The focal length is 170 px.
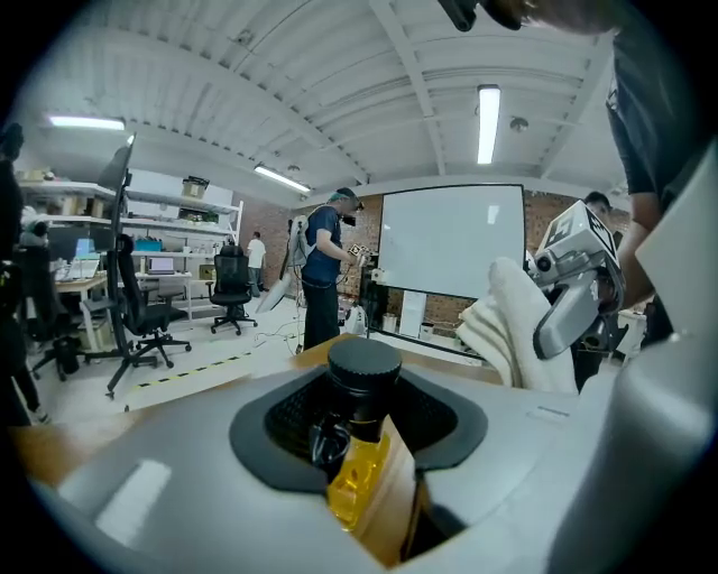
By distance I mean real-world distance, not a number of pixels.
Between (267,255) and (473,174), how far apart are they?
536.8 centimetres

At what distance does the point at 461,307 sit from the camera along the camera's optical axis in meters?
2.38

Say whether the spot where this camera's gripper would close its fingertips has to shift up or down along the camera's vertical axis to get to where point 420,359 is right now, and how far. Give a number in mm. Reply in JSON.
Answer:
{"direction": "down", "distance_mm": 161}

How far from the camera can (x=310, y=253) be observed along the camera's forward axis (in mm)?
1167

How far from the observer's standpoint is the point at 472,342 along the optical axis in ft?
0.46

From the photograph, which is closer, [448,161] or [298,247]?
[298,247]

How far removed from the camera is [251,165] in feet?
8.31

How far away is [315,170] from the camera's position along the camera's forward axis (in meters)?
3.05

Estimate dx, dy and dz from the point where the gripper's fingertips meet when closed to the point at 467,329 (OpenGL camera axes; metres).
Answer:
(0.099, 0.009, -0.037)

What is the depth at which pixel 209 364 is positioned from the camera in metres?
1.16

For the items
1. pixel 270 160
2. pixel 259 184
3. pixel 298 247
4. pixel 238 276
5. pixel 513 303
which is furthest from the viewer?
pixel 259 184

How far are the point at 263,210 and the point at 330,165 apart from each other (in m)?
3.31

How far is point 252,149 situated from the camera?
86.53 inches

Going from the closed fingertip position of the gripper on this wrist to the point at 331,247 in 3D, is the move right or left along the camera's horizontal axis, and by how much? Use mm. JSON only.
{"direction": "left", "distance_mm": 187}

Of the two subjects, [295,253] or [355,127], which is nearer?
[295,253]

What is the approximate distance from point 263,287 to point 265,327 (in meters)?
2.97

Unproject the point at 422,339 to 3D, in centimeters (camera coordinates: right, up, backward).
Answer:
(98.1, -85.6, -244.1)

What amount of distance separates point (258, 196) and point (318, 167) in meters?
1.64

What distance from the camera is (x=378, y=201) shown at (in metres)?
3.12

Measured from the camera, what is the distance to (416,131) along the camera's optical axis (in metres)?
1.78

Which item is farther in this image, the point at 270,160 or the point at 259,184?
the point at 259,184

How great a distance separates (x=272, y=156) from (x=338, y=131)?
4.639 ft

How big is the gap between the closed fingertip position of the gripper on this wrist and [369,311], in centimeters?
258.6

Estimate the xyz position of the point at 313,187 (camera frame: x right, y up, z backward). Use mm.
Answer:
(-1113, 2385, -3812)

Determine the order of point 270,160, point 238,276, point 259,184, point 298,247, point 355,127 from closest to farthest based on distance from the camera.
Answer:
point 298,247 < point 355,127 < point 238,276 < point 270,160 < point 259,184

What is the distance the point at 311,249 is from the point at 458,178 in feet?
8.85

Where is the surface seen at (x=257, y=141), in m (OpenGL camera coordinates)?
(-1.632, 2.300, -2.015)
